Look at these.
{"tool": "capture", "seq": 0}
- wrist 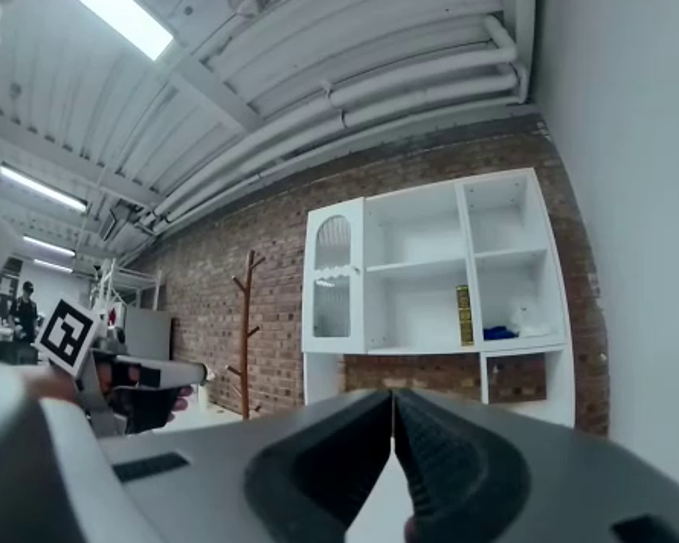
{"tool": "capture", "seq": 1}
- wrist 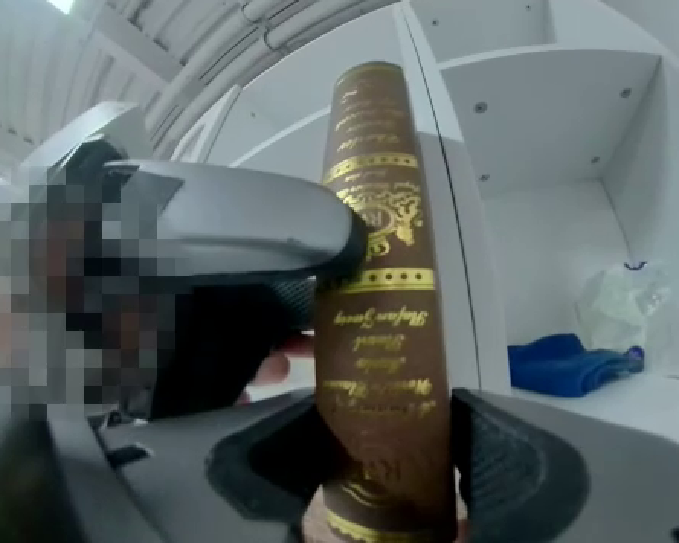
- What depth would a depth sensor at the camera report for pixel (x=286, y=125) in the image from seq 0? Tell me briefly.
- 1296 mm from the camera.
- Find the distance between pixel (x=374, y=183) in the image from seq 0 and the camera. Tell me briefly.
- Its depth is about 1374 mm.
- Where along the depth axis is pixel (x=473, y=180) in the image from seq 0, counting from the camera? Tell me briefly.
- It's about 747 mm away.
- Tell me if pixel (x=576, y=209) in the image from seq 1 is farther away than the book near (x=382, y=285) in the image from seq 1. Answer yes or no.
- yes
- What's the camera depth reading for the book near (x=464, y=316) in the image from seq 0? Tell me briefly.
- It's roughly 731 mm from the lens.
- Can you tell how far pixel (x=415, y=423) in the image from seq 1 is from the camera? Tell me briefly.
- Roughly 62 mm.
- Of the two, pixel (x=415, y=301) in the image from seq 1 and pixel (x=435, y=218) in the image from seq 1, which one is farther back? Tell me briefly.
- Pixel (x=435, y=218) in the image from seq 1 sits farther back.
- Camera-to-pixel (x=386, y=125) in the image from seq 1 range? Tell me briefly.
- It's roughly 95 mm from the lens.
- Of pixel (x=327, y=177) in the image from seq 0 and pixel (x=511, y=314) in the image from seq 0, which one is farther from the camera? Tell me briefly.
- Pixel (x=327, y=177) in the image from seq 0, I'd say.
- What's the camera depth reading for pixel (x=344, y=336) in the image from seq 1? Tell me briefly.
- That's 78 mm.
